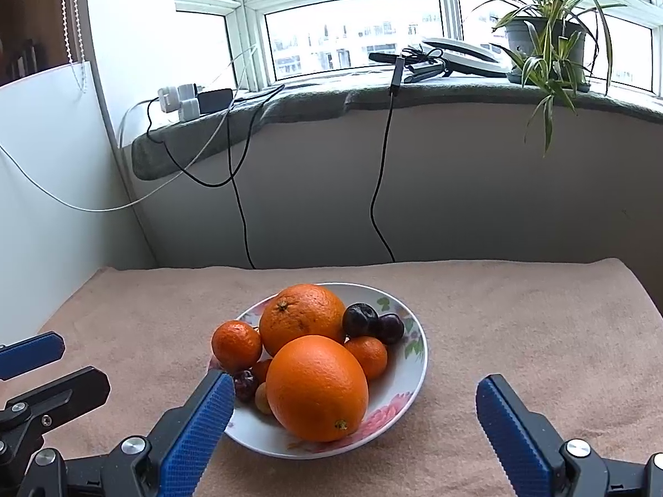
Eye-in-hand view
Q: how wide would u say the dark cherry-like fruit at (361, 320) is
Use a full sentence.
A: The dark cherry-like fruit at (361, 320) is approximately 2.9 centimetres in width.
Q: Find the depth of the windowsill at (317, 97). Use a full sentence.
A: The windowsill at (317, 97) is at a depth of 42.7 centimetres.
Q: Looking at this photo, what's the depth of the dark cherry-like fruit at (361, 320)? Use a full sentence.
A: From where the picture was taken, the dark cherry-like fruit at (361, 320) is about 25.9 centimetres away.
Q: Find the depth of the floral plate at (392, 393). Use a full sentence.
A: The distance from the camera to the floral plate at (392, 393) is 23.2 centimetres.
